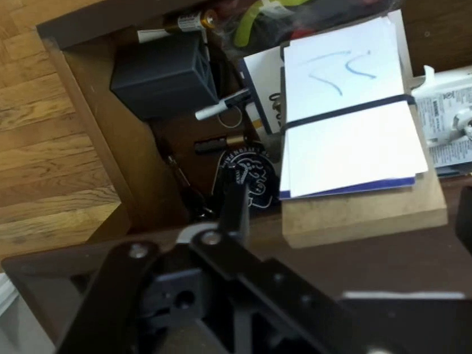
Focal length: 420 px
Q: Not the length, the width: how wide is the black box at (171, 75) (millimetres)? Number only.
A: 81
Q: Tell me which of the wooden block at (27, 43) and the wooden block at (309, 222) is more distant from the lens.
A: wooden block at (27, 43)
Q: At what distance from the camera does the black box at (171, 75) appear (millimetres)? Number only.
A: 318
